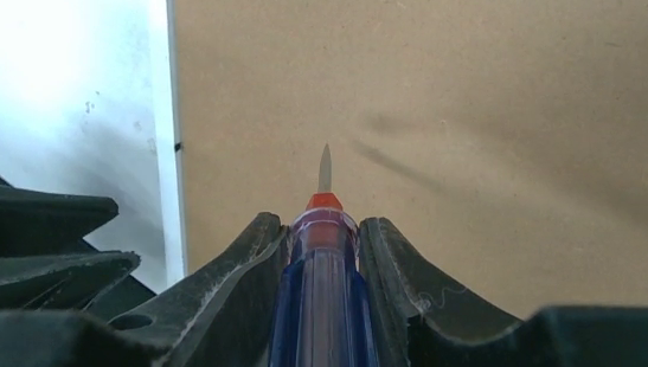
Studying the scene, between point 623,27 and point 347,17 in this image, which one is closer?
point 623,27

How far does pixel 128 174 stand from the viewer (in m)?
0.351

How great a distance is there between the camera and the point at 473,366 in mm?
45

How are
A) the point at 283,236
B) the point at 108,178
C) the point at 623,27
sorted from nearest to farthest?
the point at 283,236 < the point at 623,27 < the point at 108,178

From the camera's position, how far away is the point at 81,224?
34.0 centimetres

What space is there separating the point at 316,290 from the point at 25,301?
22.5 cm

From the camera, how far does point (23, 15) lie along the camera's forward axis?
1.179ft

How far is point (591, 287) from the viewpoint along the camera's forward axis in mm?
218

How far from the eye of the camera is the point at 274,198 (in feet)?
0.947

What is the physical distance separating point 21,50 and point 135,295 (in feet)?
0.646

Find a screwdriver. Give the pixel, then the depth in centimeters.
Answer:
[322,315], 10.9 centimeters

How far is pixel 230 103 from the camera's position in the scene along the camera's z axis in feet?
0.939

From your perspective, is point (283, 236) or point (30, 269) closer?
point (283, 236)

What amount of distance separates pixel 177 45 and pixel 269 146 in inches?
3.27

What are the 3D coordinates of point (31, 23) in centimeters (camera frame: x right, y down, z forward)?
(-20.6, -11.3, 35.8)

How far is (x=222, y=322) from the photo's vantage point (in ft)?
0.240

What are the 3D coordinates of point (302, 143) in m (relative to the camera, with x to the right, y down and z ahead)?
(-0.011, -0.021, 0.269)

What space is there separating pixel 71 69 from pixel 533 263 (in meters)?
0.314
